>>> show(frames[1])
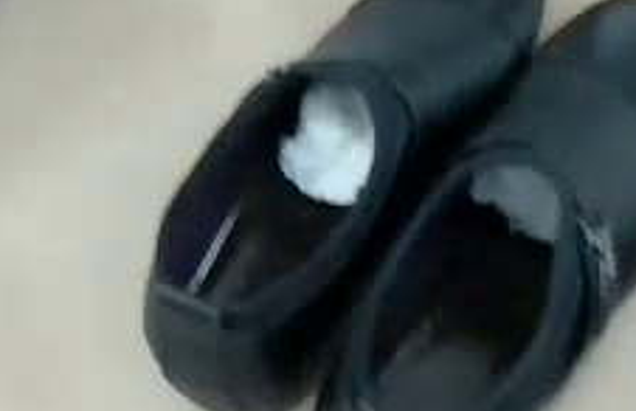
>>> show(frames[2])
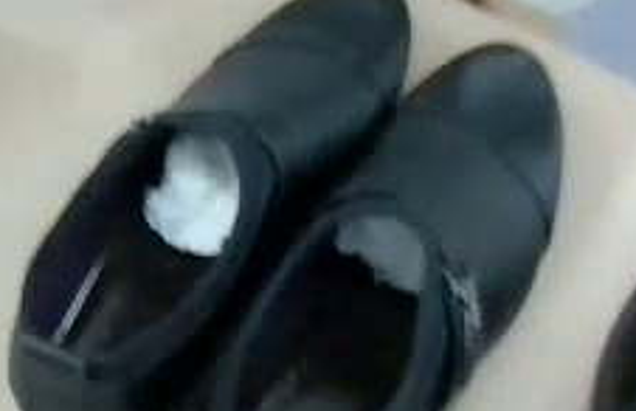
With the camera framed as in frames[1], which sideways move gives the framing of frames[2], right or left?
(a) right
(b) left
(a) right
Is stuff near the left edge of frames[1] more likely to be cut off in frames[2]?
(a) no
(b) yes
(b) yes
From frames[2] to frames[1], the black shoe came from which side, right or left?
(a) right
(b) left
(b) left
